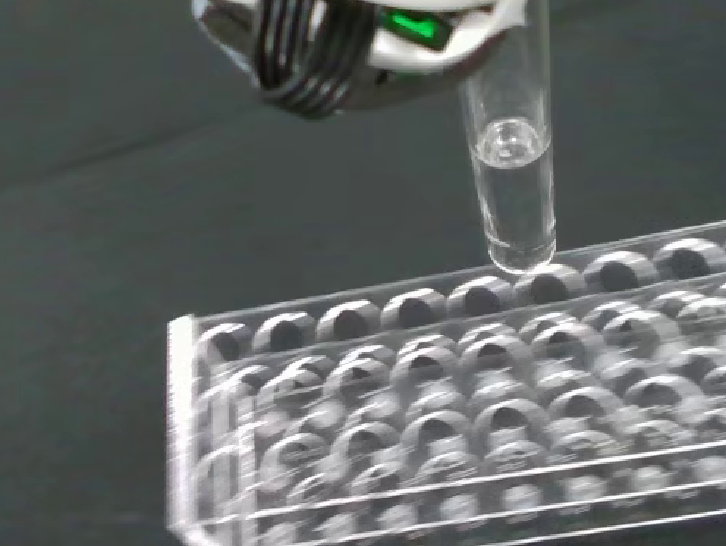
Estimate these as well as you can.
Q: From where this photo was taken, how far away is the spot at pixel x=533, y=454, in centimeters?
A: 34.6 cm
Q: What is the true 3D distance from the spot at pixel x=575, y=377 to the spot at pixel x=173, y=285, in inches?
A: 7.5 in
